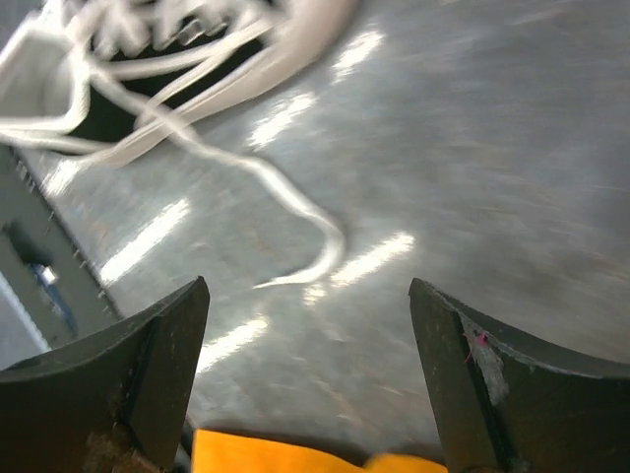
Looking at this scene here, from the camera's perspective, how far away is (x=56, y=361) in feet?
0.249

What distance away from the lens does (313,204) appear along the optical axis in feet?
0.814

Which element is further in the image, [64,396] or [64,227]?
[64,227]

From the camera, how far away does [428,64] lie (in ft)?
0.666

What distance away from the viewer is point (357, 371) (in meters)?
0.267

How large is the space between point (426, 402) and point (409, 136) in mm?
171

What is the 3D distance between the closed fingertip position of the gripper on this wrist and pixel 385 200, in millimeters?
102

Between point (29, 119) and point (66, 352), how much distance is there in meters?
0.225

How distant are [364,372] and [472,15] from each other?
0.728ft

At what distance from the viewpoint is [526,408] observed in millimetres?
70

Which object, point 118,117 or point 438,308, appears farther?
point 118,117

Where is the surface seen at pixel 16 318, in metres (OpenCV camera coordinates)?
(-0.317, 0.087, 0.407)

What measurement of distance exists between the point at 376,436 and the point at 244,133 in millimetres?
231

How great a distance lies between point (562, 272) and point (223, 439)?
0.281 metres

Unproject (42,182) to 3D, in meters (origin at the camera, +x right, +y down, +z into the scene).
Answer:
(-0.242, -0.049, 0.341)

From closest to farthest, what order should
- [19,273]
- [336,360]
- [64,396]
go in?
[64,396], [336,360], [19,273]

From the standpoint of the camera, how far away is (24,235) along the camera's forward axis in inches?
14.38

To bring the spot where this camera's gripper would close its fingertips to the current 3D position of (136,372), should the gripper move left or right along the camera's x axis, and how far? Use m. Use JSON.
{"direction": "left", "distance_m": 0.040}

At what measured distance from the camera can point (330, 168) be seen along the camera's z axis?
0.781 feet

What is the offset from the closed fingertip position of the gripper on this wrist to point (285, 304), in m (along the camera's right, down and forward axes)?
(-0.018, 0.027, 0.126)

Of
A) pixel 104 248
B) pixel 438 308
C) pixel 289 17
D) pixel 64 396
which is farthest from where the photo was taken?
pixel 104 248

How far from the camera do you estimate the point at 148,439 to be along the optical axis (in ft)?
0.316

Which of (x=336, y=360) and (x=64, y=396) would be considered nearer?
(x=64, y=396)

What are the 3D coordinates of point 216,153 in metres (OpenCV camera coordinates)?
(-0.067, -0.058, 0.266)

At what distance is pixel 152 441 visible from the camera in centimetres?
9.8

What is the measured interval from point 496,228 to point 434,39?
10.5cm

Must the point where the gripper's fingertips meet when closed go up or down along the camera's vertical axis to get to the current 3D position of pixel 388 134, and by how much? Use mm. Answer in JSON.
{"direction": "up", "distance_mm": 79}
